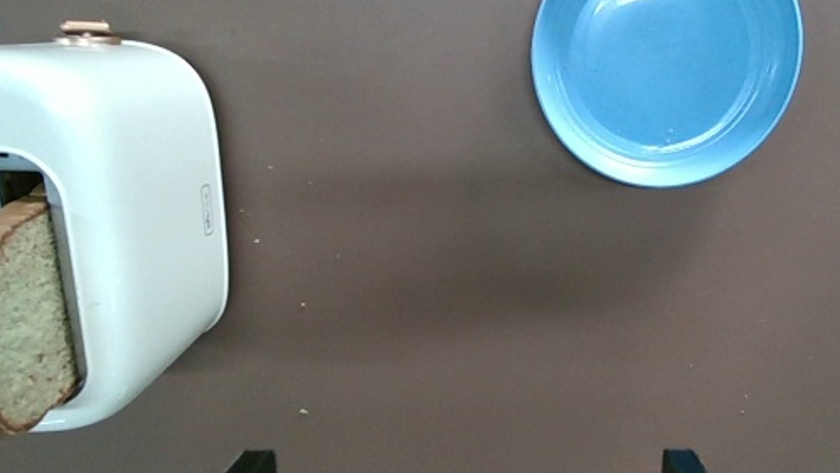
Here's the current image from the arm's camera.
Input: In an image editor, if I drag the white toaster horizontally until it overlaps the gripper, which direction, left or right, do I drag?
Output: right
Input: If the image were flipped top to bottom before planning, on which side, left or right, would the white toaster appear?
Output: left
